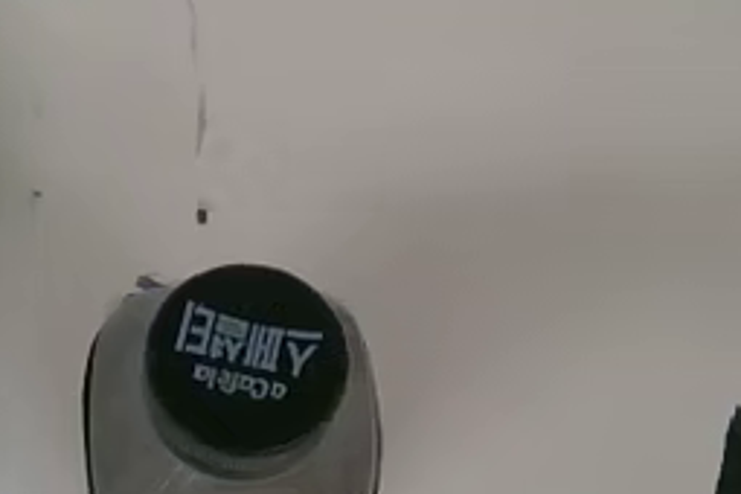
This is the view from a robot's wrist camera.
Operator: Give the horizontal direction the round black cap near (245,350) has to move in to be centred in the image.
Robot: right
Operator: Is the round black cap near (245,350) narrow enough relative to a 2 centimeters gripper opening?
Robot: no
